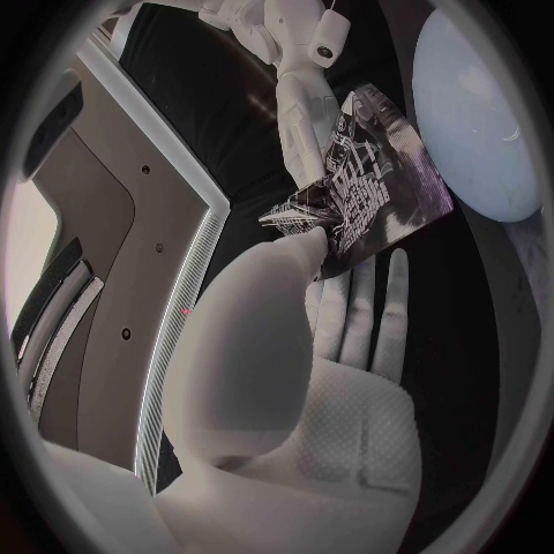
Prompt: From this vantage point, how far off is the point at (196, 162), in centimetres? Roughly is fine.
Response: Somewhere near 124 centimetres.

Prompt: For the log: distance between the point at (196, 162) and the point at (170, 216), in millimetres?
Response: Estimated: 524 millimetres.

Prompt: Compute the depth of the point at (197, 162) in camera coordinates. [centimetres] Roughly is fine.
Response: Its depth is about 124 centimetres.

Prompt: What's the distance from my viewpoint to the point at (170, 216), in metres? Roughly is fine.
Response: Roughly 1.08 metres from the viewpoint.

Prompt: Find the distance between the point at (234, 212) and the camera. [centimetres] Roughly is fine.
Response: Its depth is about 144 centimetres.

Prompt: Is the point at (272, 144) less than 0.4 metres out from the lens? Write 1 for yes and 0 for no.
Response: 0

